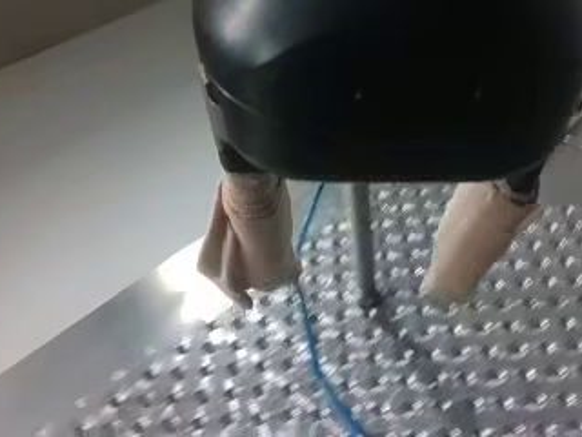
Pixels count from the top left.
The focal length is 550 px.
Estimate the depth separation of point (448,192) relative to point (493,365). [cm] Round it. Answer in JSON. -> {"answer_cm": 10}
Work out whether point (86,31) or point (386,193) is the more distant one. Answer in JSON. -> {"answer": "point (86,31)"}
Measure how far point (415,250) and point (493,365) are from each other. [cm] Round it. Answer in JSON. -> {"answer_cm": 9}
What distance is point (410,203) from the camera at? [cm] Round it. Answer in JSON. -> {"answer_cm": 36}
